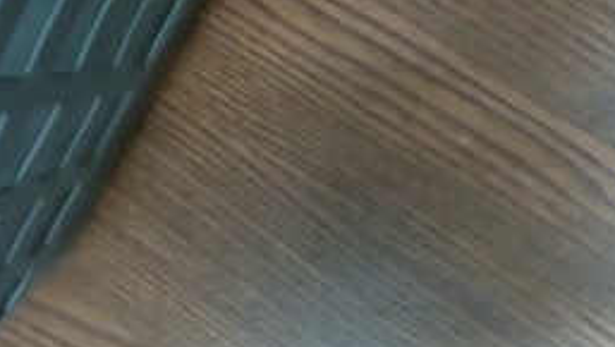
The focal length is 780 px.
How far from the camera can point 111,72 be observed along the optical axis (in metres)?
0.266

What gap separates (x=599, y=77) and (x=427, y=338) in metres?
0.113

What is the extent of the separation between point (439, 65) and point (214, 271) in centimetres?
11.8

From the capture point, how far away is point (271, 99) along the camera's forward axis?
11.61 inches

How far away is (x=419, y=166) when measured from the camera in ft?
0.919

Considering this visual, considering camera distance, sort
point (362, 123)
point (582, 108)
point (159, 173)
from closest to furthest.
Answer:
point (582, 108) < point (362, 123) < point (159, 173)

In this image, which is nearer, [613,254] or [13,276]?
[613,254]

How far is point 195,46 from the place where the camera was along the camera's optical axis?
0.991 feet

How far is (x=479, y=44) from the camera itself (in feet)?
0.883

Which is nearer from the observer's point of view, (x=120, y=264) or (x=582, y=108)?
(x=582, y=108)

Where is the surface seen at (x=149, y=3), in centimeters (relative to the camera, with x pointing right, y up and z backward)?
(-4.9, 5.4, -26.0)

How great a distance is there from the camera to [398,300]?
0.288m

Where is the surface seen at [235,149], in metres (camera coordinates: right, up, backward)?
(-0.026, 0.009, -0.301)

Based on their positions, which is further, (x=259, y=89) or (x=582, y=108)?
(x=259, y=89)

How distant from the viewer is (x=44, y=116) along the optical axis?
254mm

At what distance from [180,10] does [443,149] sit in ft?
0.341

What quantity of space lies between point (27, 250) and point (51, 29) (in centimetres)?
10.6

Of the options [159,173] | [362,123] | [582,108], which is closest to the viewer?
[582,108]

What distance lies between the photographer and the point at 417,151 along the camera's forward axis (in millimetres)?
280

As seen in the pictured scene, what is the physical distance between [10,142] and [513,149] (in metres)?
0.159

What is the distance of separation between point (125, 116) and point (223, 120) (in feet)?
0.114

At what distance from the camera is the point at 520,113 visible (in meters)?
0.267

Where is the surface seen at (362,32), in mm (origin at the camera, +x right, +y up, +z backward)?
(21, 50, -282)
